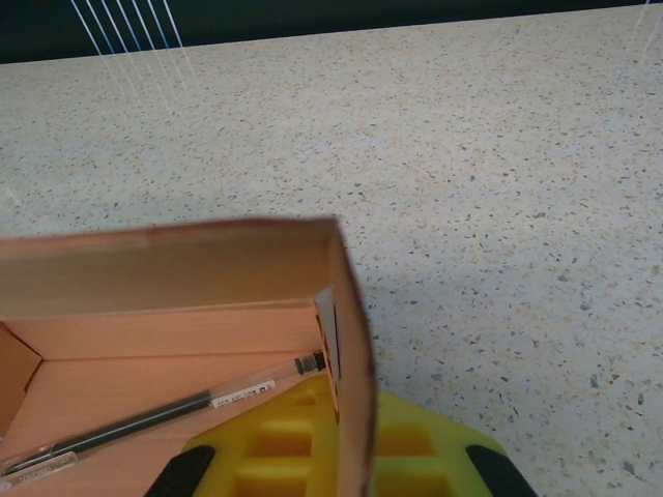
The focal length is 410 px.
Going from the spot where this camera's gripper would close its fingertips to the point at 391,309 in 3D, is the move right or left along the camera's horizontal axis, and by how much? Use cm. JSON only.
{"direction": "right", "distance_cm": 2.7}

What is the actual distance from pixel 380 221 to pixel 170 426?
0.494ft

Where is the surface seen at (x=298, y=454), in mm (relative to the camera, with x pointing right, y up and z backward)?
(-6, -36, -72)

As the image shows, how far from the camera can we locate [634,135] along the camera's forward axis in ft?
0.857

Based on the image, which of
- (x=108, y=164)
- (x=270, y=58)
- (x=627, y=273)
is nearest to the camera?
(x=627, y=273)

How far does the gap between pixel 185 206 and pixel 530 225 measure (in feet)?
0.704

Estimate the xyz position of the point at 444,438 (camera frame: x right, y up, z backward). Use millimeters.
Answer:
(18, -30, -66)

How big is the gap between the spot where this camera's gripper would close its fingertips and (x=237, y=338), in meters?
0.087

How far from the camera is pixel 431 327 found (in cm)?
19.0

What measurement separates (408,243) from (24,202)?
0.937 ft

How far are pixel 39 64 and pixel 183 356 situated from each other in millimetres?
505

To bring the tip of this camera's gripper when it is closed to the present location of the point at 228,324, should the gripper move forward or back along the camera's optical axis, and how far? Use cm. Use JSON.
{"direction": "forward", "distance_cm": 6.7}

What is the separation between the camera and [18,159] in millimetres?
344

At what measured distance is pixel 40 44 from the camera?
0.505 m

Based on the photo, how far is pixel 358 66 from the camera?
0.373 metres

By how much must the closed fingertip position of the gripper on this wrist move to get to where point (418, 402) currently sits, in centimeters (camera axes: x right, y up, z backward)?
(3.4, -2.8, -7.5)

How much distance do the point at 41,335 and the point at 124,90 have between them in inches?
12.75

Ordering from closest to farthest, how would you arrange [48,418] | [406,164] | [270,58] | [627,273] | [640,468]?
[640,468]
[48,418]
[627,273]
[406,164]
[270,58]

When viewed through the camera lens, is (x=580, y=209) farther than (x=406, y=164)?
No

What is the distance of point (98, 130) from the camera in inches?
14.12

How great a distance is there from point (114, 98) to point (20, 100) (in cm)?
11.8

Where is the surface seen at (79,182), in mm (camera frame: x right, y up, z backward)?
(-195, 54, -308)

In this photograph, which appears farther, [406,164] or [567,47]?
[567,47]

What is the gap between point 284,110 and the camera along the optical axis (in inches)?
13.32

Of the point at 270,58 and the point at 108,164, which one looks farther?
the point at 270,58

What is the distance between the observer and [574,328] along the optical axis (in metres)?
0.180

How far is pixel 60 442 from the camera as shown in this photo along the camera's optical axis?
164 millimetres
